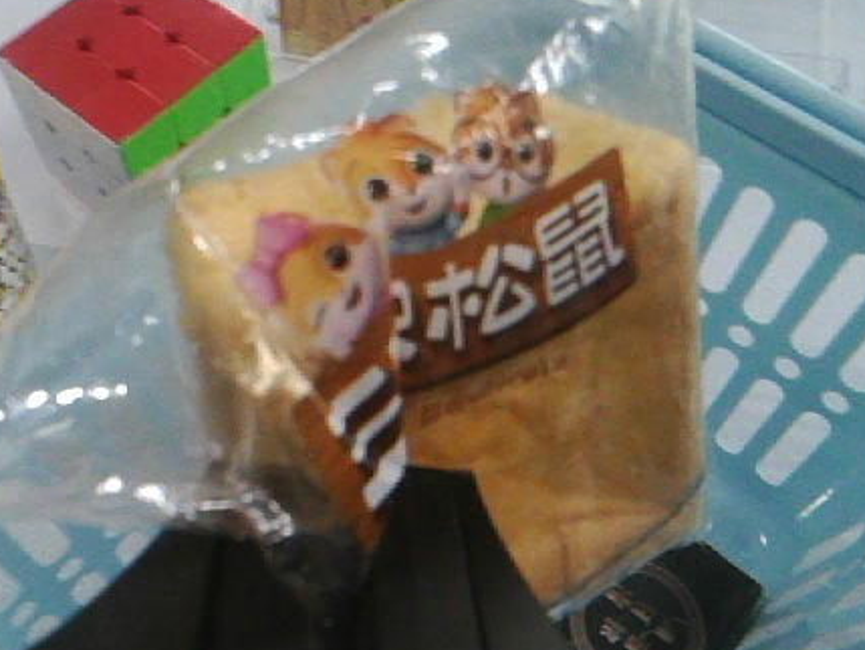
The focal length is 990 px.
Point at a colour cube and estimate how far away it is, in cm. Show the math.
Pixel: (142, 63)
Edges: (35, 137), (221, 5)
Size in pixels = sqrt((221 - 35)**2 + (137 - 5)**2) = 228 px
Actual size ~ 11.0 cm
Depth = focal length * actual size / size in pixels = 990 * 11.0 / 228 = 47.8 cm
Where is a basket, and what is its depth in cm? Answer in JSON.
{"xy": [845, 237], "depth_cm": 29.7}
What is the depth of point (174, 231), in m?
0.102
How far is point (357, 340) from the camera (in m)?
0.103
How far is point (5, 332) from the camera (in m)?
0.117
